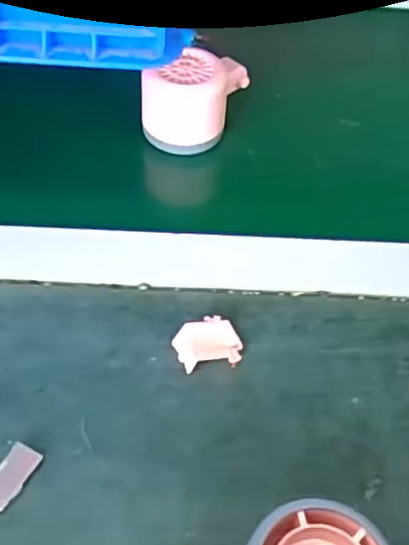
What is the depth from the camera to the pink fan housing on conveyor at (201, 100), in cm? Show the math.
Edges: (141, 84), (250, 84)
Physical span across the view: about 7.8 cm
Span in pixels = 250 - 141 = 109 px
Focal length: about 650 px
Depth = focal length * physical span / span in pixels = 650 * 7.8 / 109 = 46.5 cm
